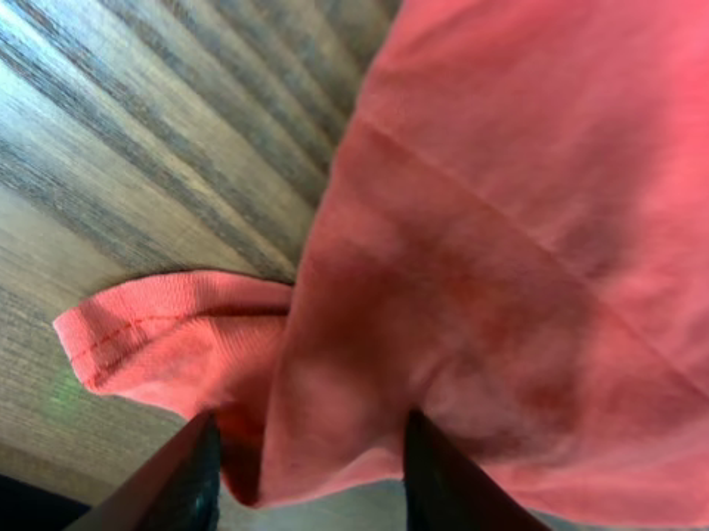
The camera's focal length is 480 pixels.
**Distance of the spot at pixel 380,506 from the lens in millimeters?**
171

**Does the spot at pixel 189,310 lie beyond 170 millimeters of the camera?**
no

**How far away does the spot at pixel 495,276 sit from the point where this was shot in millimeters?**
93

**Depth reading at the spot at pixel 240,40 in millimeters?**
72

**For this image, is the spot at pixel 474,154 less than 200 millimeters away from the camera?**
yes

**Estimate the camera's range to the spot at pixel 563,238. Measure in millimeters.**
89

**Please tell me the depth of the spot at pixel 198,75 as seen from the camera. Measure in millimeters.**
74

